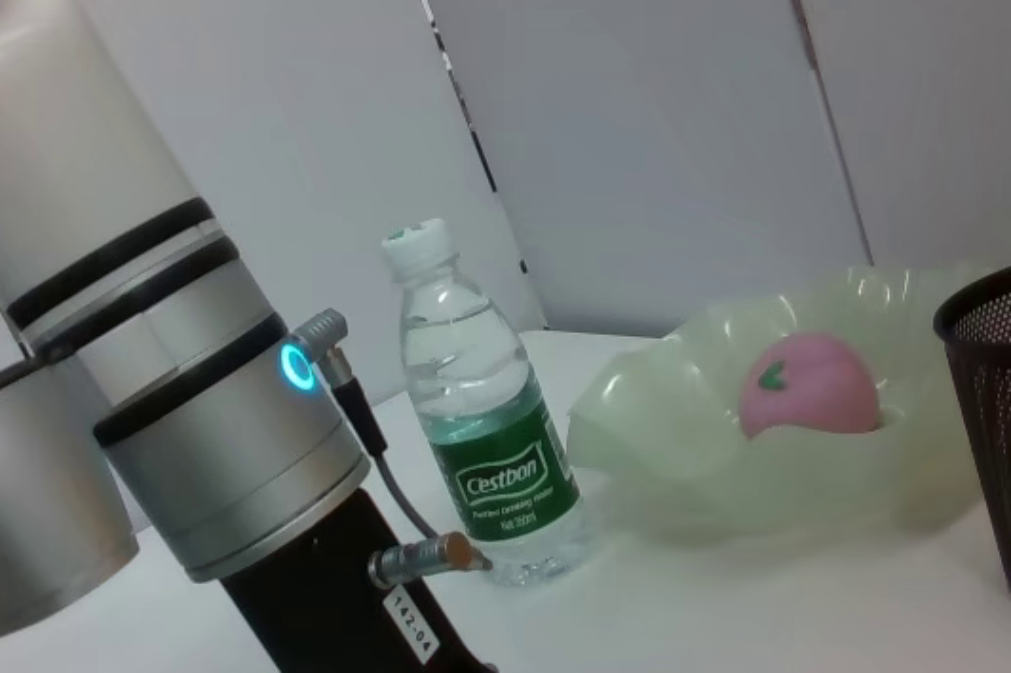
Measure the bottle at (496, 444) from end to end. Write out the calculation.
Real size ≈ 18.1 cm
Edge pixels: (406, 228), (552, 577)
Apparent size = √((552 - 406)² + (577 - 228)²) = 378 px
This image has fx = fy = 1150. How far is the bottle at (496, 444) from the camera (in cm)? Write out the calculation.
Depth = focal length · real size / apparent size = 1150 · 18.1 / 378 = 55.1 cm
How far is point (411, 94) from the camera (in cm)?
94.5
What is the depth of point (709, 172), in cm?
72.0
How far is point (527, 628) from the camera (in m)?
0.52
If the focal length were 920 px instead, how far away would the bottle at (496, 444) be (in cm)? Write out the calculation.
Depth = focal length · real size / apparent size = 920 · 18.1 / 378 = 44.1 cm
